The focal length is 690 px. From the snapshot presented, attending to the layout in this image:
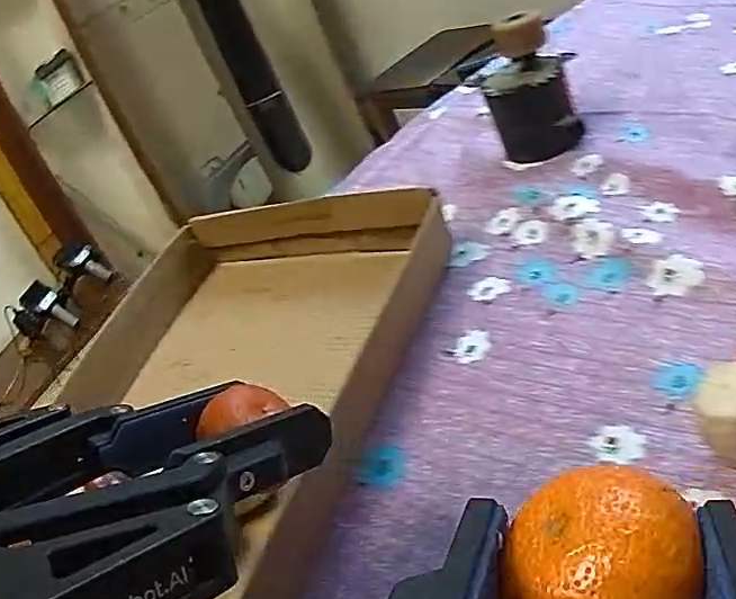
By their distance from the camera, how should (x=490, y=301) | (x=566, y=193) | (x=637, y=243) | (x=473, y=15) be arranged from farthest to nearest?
(x=473, y=15) → (x=566, y=193) → (x=490, y=301) → (x=637, y=243)

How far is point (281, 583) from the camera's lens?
0.251 meters

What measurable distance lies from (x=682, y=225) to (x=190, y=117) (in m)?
2.146

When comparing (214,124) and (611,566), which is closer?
(611,566)

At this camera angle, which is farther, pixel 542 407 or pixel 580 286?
pixel 580 286

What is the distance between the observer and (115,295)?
5.963 ft

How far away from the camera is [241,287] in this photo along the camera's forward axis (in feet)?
1.509

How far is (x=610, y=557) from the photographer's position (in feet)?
0.307

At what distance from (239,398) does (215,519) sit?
2.91 inches

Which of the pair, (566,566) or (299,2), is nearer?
(566,566)

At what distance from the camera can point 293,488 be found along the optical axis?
0.262m

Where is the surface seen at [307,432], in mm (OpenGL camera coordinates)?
(-19, -38, -202)

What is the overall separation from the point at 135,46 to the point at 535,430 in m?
2.178

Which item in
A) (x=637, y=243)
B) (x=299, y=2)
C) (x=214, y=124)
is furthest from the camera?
(x=214, y=124)

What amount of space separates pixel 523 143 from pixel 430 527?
271mm

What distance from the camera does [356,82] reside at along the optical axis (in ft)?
7.366

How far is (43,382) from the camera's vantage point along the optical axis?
168.1 centimetres

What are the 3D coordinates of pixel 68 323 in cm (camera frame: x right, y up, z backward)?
(-84.2, -5.2, -179.1)

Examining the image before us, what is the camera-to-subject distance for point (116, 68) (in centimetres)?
204.2

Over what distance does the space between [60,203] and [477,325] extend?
1.932m

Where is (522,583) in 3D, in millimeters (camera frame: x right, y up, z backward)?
(22, -44, -100)

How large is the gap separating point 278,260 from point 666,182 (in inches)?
9.92

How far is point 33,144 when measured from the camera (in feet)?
6.120
